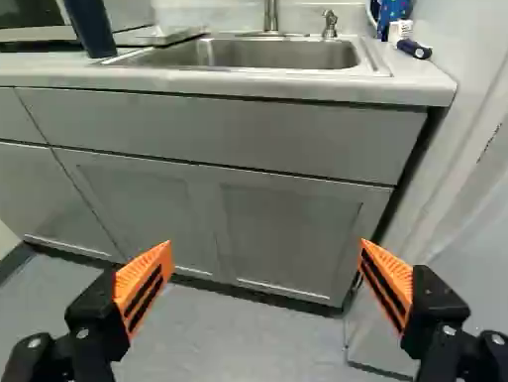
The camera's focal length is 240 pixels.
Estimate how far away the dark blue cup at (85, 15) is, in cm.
53.8
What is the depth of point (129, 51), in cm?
66.6
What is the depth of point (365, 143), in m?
0.470
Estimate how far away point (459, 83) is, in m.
0.371
